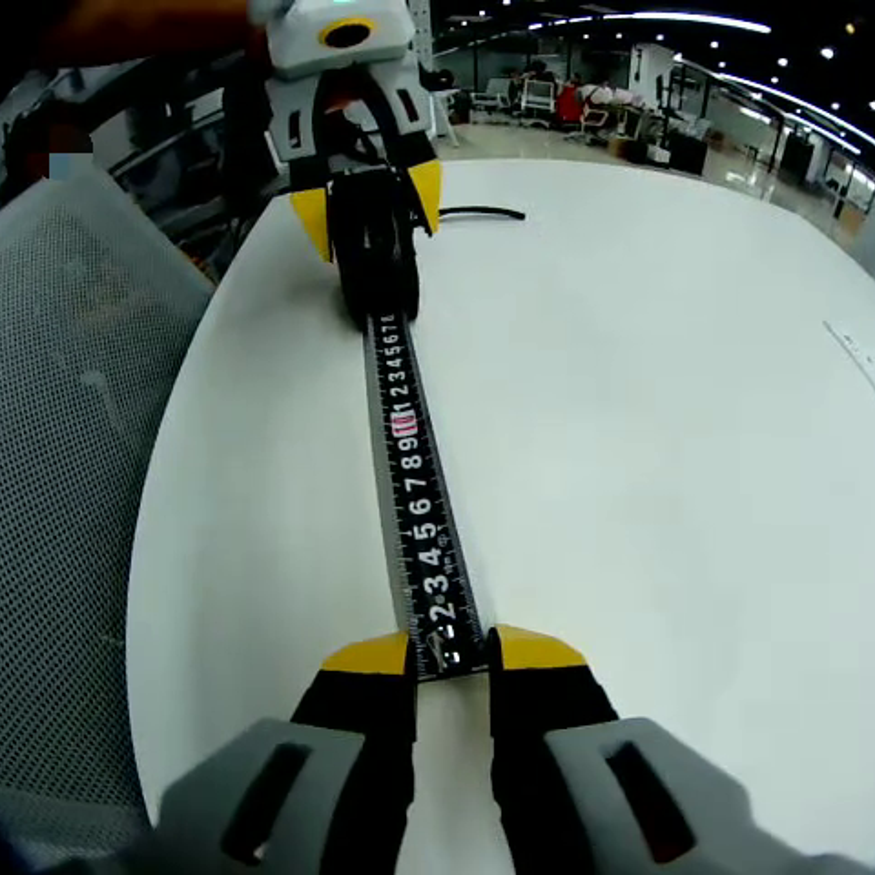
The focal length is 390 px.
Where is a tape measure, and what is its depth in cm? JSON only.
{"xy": [432, 582], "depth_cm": 12.4}
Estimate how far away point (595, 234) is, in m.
0.303
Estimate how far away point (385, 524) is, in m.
0.152
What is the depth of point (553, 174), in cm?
42.2
